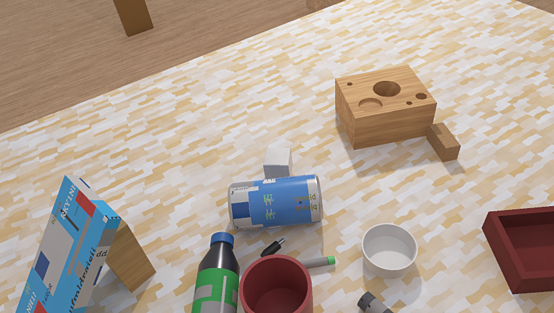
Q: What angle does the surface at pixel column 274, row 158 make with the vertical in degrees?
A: 90
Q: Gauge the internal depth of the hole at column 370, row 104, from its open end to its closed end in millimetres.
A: 5
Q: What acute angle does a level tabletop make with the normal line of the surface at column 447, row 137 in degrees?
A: 90
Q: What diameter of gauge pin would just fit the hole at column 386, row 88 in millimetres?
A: 44
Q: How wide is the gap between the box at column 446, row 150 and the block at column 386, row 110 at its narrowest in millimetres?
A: 6
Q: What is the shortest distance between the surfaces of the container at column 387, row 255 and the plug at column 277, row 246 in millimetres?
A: 100
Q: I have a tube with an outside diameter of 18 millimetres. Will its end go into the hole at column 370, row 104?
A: Yes.
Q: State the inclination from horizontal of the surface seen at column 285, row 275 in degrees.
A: 89
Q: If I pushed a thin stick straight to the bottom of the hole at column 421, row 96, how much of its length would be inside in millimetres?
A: 10
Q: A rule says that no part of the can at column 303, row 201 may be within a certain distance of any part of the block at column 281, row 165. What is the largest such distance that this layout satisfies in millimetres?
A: 29
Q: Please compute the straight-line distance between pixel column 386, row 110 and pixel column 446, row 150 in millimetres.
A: 105
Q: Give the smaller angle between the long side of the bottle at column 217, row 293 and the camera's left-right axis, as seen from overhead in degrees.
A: 90
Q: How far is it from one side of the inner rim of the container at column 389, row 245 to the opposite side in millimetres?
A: 63
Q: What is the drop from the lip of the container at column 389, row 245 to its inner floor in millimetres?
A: 23
